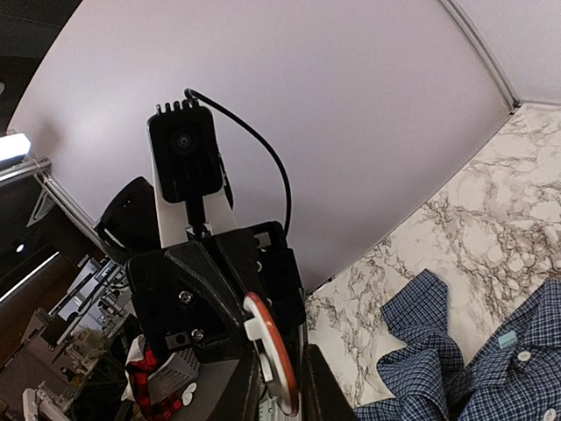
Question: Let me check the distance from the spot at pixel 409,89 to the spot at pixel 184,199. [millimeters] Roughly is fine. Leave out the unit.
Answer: 606

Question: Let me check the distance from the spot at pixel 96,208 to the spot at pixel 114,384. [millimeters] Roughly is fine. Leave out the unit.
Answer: 3107

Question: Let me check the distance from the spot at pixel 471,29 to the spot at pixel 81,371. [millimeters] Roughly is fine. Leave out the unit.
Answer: 3662

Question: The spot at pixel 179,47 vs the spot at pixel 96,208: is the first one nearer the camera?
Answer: yes

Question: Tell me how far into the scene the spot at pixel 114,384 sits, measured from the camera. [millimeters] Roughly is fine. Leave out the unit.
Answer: 2690

